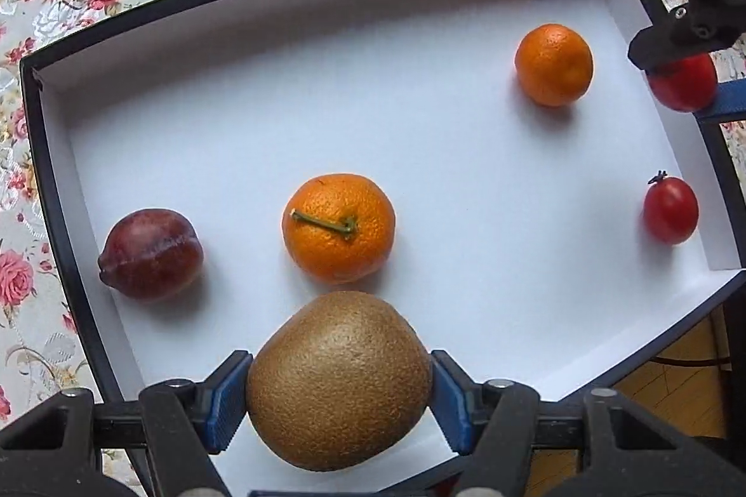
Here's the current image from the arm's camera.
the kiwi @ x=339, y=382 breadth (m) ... 0.053
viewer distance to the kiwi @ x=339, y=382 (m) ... 0.118
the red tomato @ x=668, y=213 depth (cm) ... 20.6
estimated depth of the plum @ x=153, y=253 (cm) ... 16.4
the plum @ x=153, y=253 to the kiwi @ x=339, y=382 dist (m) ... 0.089
